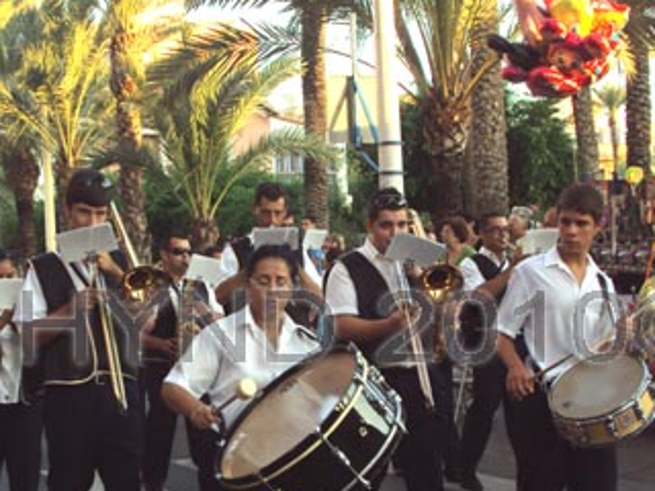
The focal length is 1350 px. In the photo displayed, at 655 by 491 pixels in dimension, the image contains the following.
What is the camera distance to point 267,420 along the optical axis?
4841mm

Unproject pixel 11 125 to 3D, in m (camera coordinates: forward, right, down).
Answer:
(29.55, -6.99, -2.66)

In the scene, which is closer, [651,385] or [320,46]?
[651,385]

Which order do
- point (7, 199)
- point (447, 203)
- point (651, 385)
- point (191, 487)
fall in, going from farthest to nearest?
point (7, 199) → point (447, 203) → point (191, 487) → point (651, 385)

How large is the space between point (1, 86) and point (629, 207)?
52.4 ft

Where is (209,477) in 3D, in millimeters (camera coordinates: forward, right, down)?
(5447, -479, 947)

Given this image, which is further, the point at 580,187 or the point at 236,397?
the point at 580,187

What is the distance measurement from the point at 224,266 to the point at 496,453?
3.73 meters

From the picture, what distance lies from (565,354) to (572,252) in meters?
0.48

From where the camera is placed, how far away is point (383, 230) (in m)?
7.00

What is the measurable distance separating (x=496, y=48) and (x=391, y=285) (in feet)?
25.0

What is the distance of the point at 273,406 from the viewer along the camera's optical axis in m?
4.85

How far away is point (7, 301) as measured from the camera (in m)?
7.32

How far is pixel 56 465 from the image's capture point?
630cm

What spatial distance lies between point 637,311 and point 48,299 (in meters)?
3.00

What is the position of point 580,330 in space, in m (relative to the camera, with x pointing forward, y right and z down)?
(6.24, 1.15, 0.39)

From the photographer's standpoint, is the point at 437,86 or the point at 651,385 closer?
the point at 651,385

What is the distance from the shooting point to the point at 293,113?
5622cm

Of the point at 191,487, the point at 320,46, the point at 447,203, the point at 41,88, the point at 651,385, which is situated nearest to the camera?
the point at 651,385

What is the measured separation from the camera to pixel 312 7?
18681 millimetres

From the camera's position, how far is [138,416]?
21.2 ft

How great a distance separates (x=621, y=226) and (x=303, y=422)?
42.0 feet

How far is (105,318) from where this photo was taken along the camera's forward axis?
6383 mm
